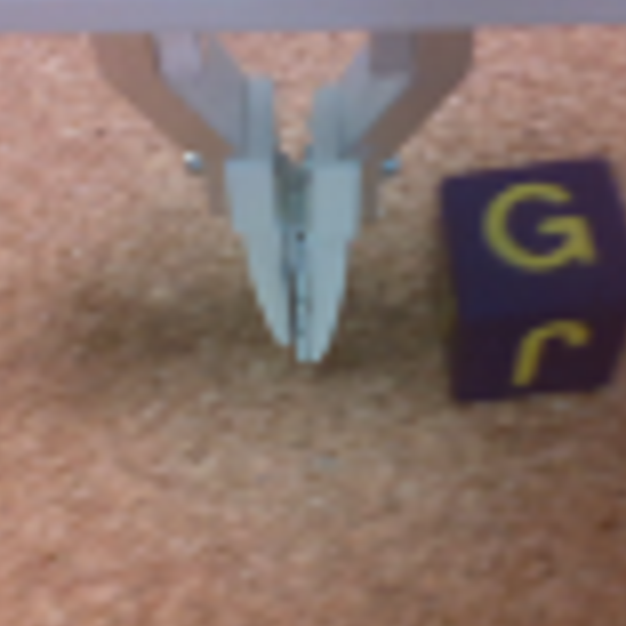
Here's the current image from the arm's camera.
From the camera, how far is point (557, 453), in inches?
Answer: about 6.8 in
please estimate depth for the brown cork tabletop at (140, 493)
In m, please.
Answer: about 0.182 m
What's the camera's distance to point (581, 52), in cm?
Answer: about 23.5 cm
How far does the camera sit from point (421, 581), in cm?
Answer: about 16.5 cm
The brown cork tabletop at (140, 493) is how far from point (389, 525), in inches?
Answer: about 2.1 in
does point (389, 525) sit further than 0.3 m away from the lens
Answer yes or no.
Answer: no
